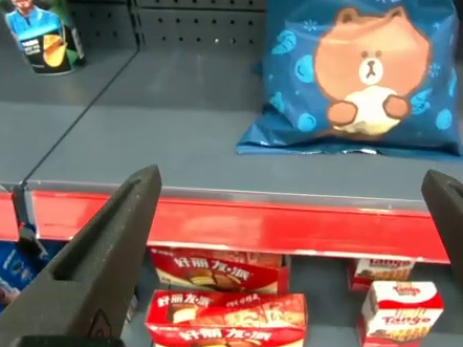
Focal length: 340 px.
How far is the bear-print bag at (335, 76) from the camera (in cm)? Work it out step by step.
True size ≈ 15.4 cm
Opposite edges: (262, 74), (456, 80)
Size in pixels = √((456 − 262)² + (80 − 74)²) = 194 px
Depth = focal length × true size ÷ size in pixels = 340 × 15.4 ÷ 194 = 27.0 cm
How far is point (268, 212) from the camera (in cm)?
26.8
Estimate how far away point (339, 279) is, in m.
0.636
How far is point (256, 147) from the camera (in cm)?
30.5
